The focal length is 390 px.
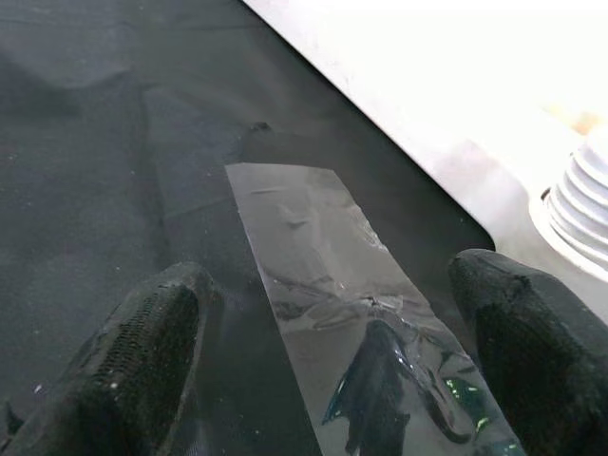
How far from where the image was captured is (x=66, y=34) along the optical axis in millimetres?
272

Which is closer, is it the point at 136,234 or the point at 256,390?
the point at 256,390

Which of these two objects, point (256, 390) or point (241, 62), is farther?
point (241, 62)

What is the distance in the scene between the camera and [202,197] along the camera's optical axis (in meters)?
0.179

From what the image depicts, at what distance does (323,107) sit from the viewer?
269mm

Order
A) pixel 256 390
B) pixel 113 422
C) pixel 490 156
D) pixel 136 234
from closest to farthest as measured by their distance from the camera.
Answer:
pixel 113 422, pixel 256 390, pixel 136 234, pixel 490 156

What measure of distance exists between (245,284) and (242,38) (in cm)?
24.9

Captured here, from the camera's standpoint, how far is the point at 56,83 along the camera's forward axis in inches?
9.00

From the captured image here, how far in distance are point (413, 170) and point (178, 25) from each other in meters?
0.230

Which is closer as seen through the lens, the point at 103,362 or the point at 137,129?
the point at 103,362

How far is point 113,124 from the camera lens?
20.9cm

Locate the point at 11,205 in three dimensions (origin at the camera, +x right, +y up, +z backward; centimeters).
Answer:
(-11.9, 0.8, -15.5)

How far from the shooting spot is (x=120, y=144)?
197mm

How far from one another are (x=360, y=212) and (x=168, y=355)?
0.469ft

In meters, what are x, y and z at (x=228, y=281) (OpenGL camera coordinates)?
(-0.030, -0.021, -0.148)

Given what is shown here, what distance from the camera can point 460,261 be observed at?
9.6cm

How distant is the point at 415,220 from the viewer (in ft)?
0.680

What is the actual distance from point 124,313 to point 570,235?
157 mm

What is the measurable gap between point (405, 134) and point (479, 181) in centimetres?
6.2

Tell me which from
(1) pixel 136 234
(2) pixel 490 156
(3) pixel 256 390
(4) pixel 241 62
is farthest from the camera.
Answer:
(4) pixel 241 62

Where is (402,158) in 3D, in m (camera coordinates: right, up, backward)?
(0.061, 0.043, -0.246)

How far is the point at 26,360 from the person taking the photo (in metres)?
0.114

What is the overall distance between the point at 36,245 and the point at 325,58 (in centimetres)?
23.5
